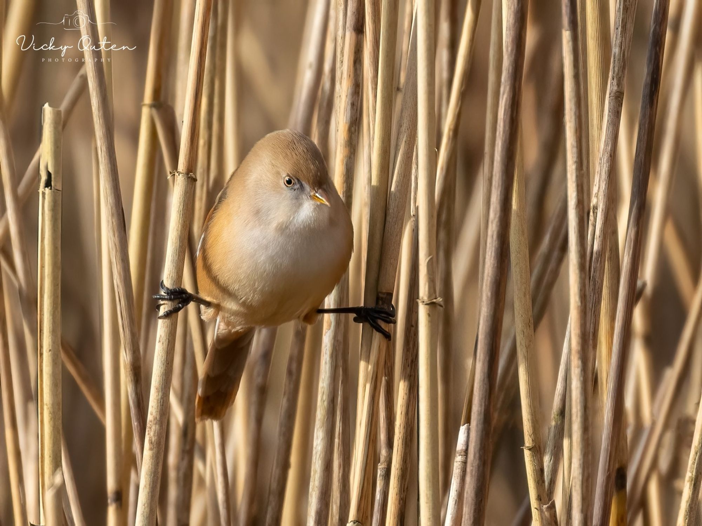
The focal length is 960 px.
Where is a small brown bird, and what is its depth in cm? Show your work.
Position in the image: (267, 258)
Opposite edges: (204, 418), (311, 142)
Apparent size = sqrt((311 - 204)^2 + (418 - 142)^2) = 296 px
True size ≈ 12.5 cm
Distance = focal length * true size / apparent size = 960 * 12.5 / 296 = 40.5 cm
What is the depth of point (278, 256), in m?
0.399
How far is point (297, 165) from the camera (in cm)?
39.6
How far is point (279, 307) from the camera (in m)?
0.414
